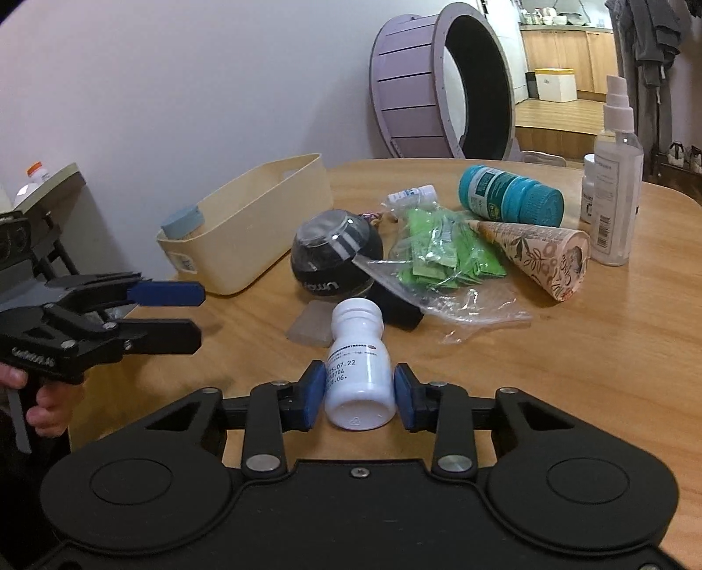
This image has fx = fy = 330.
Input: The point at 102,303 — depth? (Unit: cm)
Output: 18 cm
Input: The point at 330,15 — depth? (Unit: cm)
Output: 92 cm
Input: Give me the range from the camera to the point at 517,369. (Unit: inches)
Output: 6 in
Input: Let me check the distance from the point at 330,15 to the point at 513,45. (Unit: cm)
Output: 223 cm
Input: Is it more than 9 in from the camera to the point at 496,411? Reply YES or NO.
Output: NO
